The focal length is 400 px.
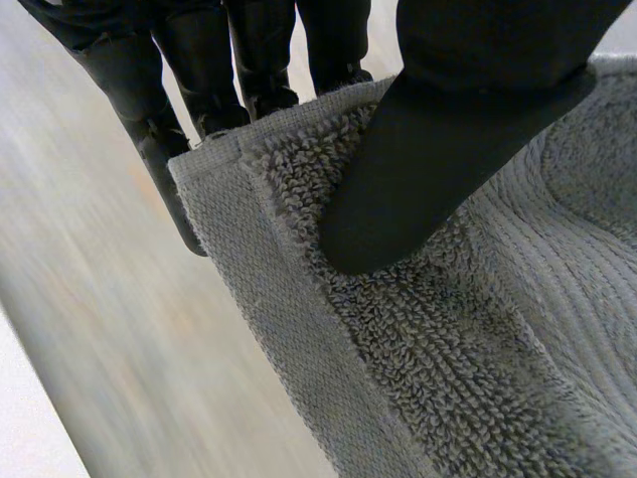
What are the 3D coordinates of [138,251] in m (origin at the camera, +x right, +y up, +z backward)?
(-0.235, -0.016, -0.514)

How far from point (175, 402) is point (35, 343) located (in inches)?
7.40

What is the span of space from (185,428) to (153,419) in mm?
40

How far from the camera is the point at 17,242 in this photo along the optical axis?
0.508 meters

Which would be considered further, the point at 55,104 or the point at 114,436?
the point at 55,104

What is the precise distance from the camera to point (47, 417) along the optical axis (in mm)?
435

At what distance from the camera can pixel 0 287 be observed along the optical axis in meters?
0.494

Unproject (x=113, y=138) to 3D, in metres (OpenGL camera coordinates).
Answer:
(-0.285, 0.140, -0.546)

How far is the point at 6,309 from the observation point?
0.488m

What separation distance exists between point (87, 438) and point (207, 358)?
164 mm

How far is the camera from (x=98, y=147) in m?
0.541

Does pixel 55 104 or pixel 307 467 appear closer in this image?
pixel 307 467

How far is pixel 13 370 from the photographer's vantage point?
16.79 inches

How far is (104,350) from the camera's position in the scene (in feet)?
1.590

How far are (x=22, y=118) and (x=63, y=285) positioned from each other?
0.811 feet

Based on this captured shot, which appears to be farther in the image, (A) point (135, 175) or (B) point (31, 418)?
(A) point (135, 175)

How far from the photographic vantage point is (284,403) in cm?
48.3

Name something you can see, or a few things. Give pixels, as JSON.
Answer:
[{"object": "towel", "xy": [478, 330]}]
